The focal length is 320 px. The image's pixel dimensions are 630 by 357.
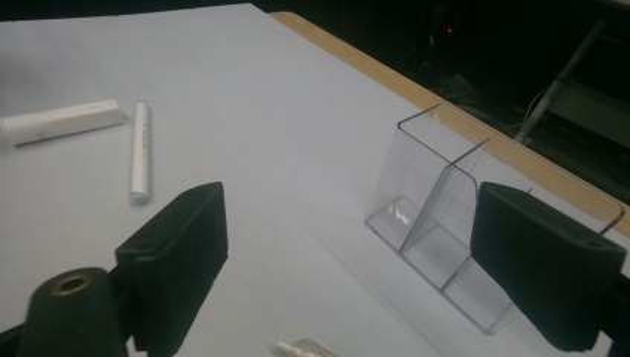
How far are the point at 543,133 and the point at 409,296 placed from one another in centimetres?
209.5

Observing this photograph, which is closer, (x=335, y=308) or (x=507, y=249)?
(x=507, y=249)

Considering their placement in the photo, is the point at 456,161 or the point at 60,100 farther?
the point at 60,100

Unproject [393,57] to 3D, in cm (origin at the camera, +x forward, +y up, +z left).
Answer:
(170.8, 64.1, -41.3)

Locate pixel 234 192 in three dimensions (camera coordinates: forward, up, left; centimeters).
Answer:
(28.5, -1.3, 7.1)

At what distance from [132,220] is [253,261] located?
0.100 metres

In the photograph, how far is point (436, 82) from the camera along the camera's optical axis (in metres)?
2.062

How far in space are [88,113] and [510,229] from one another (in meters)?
0.355

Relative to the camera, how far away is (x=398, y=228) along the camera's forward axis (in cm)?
25.2

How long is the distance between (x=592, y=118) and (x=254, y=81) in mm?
1569

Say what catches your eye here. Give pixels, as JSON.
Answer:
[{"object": "clear divided holder", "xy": [447, 223]}]

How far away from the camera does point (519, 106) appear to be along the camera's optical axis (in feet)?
5.406

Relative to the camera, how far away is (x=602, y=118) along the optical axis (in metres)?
1.335

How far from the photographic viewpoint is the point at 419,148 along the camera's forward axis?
20.4 cm

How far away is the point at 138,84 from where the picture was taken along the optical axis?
1.274 ft

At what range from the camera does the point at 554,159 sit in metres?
1.692

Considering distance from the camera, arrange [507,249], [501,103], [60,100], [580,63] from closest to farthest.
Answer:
1. [507,249]
2. [60,100]
3. [580,63]
4. [501,103]

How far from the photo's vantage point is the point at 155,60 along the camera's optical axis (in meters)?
0.437
